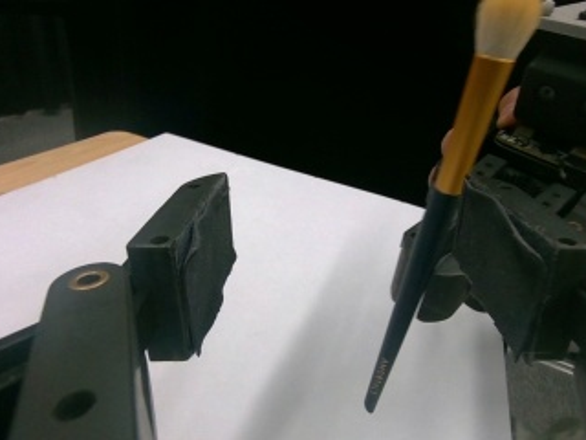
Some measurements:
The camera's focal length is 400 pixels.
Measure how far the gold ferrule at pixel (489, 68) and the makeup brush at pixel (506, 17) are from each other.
1.0 cm.
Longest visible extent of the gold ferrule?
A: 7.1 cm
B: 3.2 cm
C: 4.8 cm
B
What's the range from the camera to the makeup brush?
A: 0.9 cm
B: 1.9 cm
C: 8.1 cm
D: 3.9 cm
C
